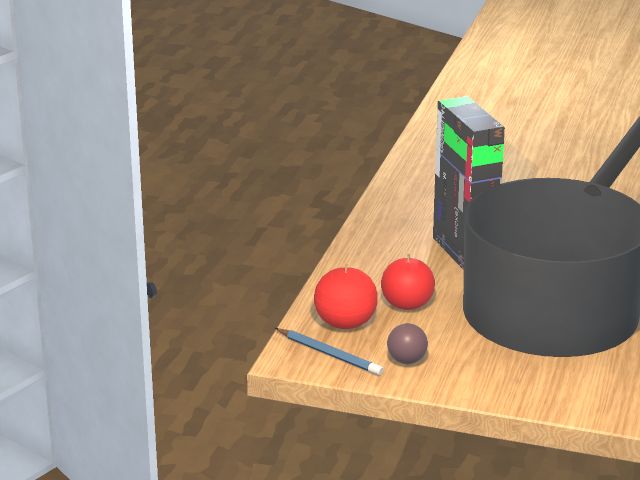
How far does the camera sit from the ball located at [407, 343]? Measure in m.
About 1.70 m
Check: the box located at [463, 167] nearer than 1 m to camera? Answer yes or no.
No
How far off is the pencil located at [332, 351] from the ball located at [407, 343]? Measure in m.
About 0.08 m
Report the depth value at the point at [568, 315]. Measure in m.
About 1.71 m
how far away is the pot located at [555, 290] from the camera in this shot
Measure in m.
About 1.70 m
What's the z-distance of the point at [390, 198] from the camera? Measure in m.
About 2.07 m
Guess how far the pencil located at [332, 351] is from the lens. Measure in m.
About 1.73 m
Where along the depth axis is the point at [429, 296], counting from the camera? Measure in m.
About 1.81 m
